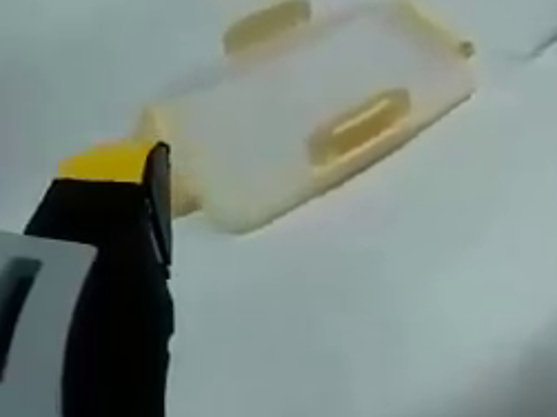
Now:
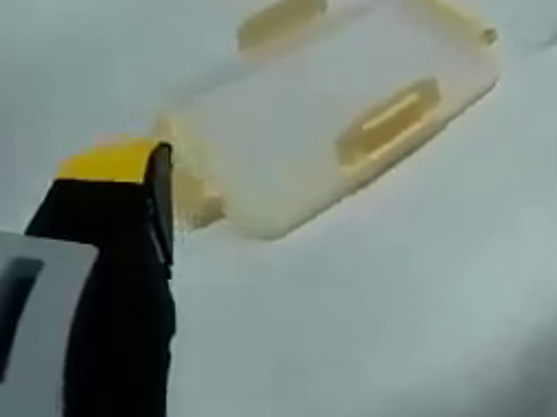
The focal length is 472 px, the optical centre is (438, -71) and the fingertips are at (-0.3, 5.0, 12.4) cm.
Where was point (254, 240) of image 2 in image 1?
[225, 233]
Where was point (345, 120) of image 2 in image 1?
[317, 124]
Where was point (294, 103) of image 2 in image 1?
[273, 106]
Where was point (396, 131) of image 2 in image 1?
[367, 136]
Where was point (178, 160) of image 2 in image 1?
[173, 161]
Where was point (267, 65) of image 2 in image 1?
[252, 70]
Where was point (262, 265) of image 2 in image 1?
[241, 259]
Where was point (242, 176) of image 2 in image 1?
[220, 174]
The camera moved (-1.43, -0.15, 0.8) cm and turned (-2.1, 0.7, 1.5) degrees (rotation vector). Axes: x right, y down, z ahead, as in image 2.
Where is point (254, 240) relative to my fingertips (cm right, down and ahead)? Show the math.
Same point in image 1: (225, 233)
Lens distortion: too large to triangulate
Depth ≈ 16.1 cm
Right of the camera ≈ -8.0 cm
Down from the camera ≈ 13.6 cm
From the fingertips = (right, down, depth) - fingertips = (-8.0, 13.6, 16.1) - (-0.3, 5.0, 12.4) = (-7.7, 8.6, 3.7) cm
Between the fingers? no
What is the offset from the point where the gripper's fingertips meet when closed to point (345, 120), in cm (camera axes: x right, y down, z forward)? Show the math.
Same point in image 1: (317, 124)
Lens distortion: too large to triangulate
Depth ≈ 22.8 cm
Right of the camera ≈ -4.9 cm
Down from the camera ≈ 10.0 cm
From the fingertips = (right, down, depth) - fingertips = (-4.9, 10.0, 22.8) - (-0.3, 5.0, 12.4) = (-4.6, 5.0, 10.4) cm
Between the fingers? no
